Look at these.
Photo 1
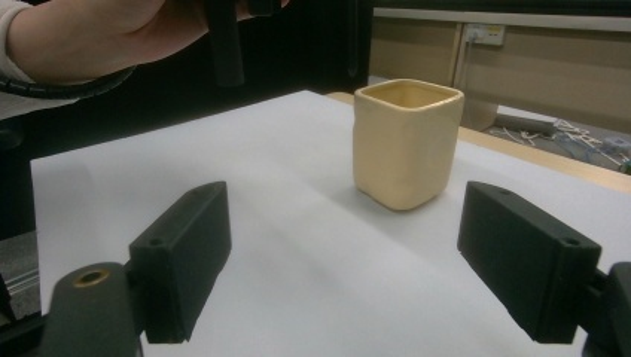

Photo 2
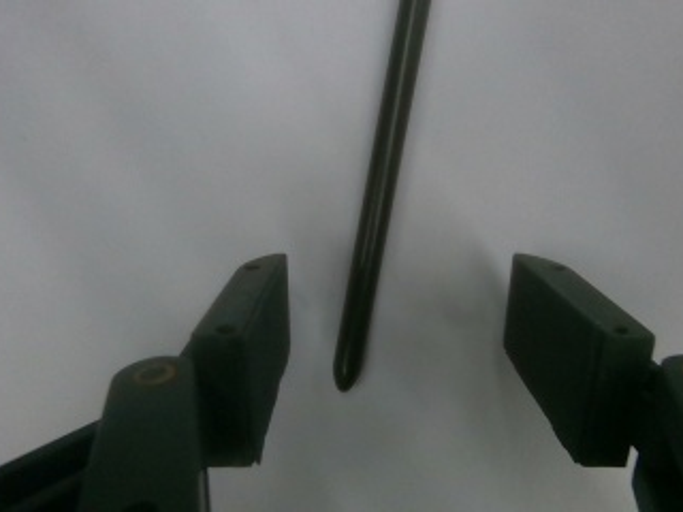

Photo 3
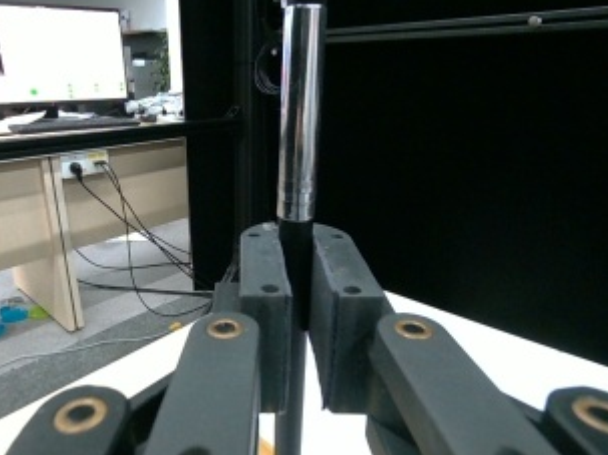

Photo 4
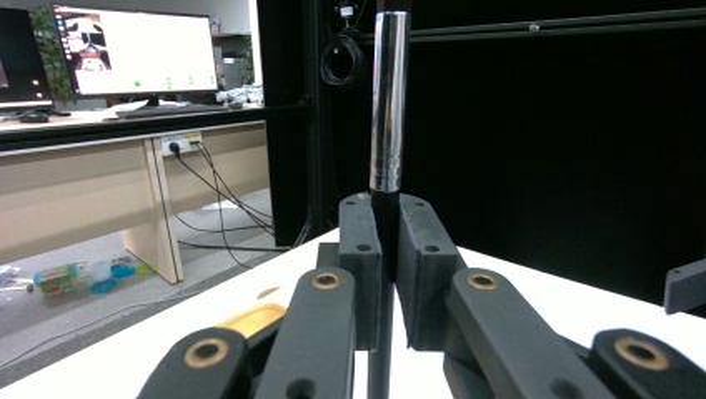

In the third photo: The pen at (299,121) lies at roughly 9.4 centimeters from the camera.
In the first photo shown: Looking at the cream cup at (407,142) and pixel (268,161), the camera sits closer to the cream cup at (407,142).
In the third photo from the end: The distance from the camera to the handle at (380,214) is 11.1 centimeters.
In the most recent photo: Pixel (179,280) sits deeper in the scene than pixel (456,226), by 46.1 centimeters.
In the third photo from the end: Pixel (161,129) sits 11.8 centimeters from the camera.
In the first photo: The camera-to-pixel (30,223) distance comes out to 112.1 centimeters.
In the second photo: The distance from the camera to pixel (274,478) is 12.5 centimeters.
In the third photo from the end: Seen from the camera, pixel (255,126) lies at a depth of 11.6 centimeters.
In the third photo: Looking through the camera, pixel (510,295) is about 107.9 centimeters away.
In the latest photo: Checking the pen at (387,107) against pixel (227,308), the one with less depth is the pen at (387,107).
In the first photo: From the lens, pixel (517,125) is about 187.7 centimeters away.
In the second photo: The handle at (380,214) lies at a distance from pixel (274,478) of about 7.6 centimeters.
